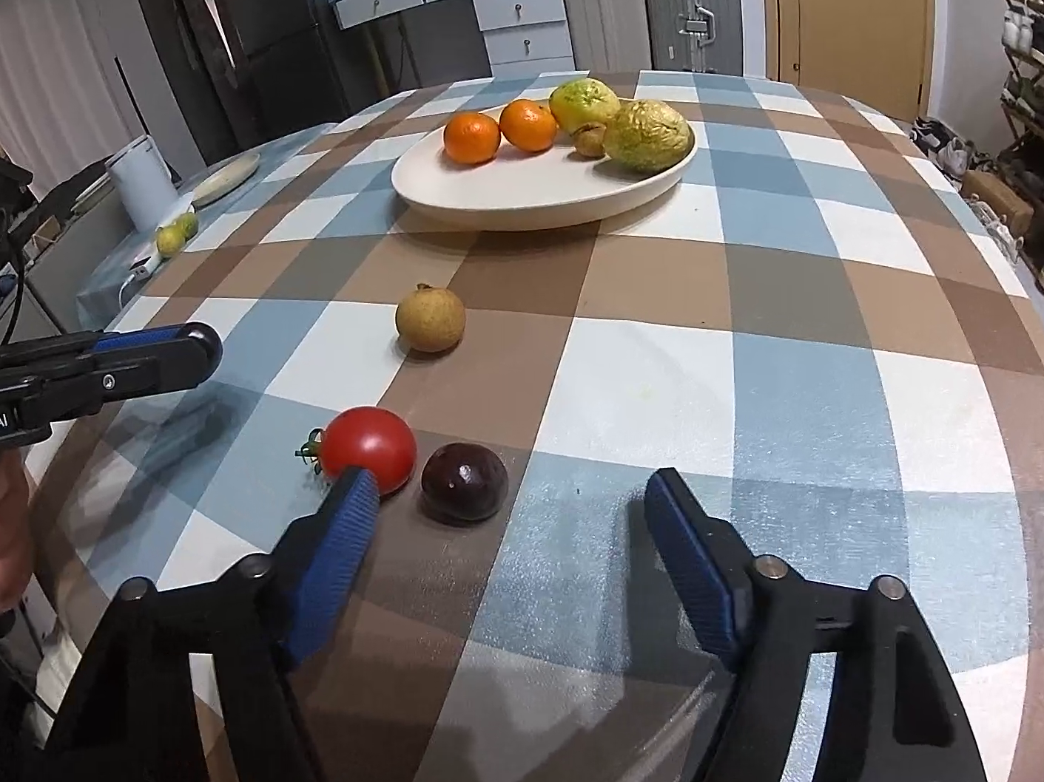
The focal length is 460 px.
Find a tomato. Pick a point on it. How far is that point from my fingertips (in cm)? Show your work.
Where the fingertips would meet: pixel (512, 487), depth ≈ 12.9 cm
Tomato: pixel (370, 450), depth ≈ 13.3 cm
Forward = object depth - fingertip depth = 13.3 - 12.9 = 0.4 cm
Right of the fingertips ≈ -4.4 cm
Down from the fingertips ≈ -1.0 cm
Total distance = √(forward² + right² + down²) = √(0.4² + (-4.4)² + (-1.0)²) = 4.5 cm
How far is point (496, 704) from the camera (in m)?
0.097
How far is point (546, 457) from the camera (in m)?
0.149
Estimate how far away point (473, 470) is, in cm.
12.8
